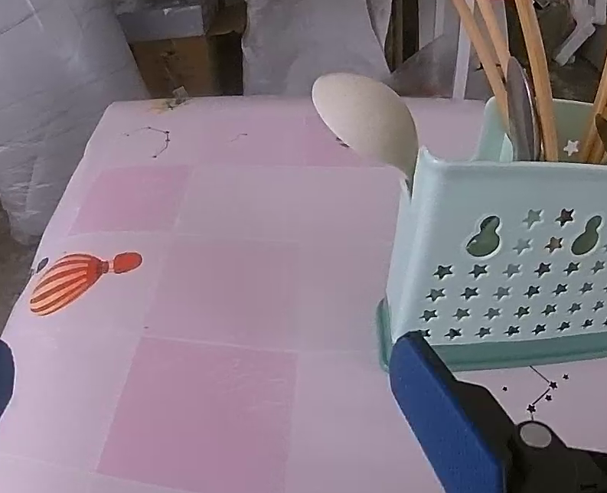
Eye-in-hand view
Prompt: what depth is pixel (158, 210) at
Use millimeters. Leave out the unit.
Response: 377

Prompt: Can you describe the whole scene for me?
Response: A table with a pink checked cover fills most of the view, and a pale green utensil holder stands on its right side. Wooden sticks and other utensils poke out of the holder, and a pale spoon hangs off its left edge. Behind the table are a cardboard box and some whitish plastic-looking coverings, and parts of a blue and black gripper show at the edges.

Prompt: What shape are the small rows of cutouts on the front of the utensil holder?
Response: Small stars

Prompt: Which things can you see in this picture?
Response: I can see a pink table cover, a pale green holder with utensils, a pale spoon, a cardboard box, whitish plastic-looking coverings and parts of a blue and black gripper.

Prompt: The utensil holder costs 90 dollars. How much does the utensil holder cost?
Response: The utensil holder costs 90 dollars.

